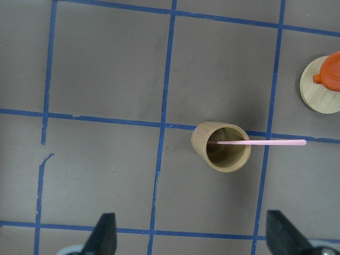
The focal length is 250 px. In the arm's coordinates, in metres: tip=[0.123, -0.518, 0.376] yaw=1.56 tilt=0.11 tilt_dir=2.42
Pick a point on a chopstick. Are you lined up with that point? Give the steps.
Chopstick: pixel (265, 143)
Going straight down, the gripper lands at: (165, 152)
Gap right in the picture ≈ 0.150 m
Gap up in the picture ≈ 0.030 m
Picture right, in the arm's axes = (cos(yaw), sin(yaw)) = (cos(1.56), sin(1.56)) = (0.011, 1.000)
Picture up, in the arm's axes = (-sin(yaw), cos(yaw)) = (-1.000, 0.011)
Move = gap right * picture right + gap up * picture up = 0.150 * (0.011, 1.000) + 0.030 * (-1.000, 0.011) = (-0.028, 0.150) m
Target = tip + move = (0.123, -0.518) + (-0.028, 0.150) = (0.095, -0.368) m
Distance to move = sqrt((-0.028)^2 + 0.150^2) = 0.153 m
Lined up (within 0.02 m)? 0.153 >= 0.02, so no
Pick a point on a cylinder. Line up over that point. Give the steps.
Cylinder: pixel (221, 147)
Going straight down, the gripper lands at: (165, 152)
Gap right in the picture ≈ 0.121 m
Gap up in the picture ≈ 0.009 m
Picture right, in the arm's axes = (cos(yaw), sin(yaw)) = (cos(1.56), sin(1.56)) = (0.011, 1.000)
Picture up, in the arm's axes = (-sin(yaw), cos(yaw)) = (-1.000, 0.011)
Move = gap right * picture right + gap up * picture up = 0.121 * (0.011, 1.000) + 0.009 * (-1.000, 0.011) = (-0.008, 0.121) m
Target = tip + move = (0.123, -0.518) + (-0.008, 0.121) = (0.115, -0.397) m
Distance to move = sqrt((-0.008)^2 + 0.121^2) = 0.121 m
Lined up already (within 0.02 m)? 0.121 >= 0.02, so no
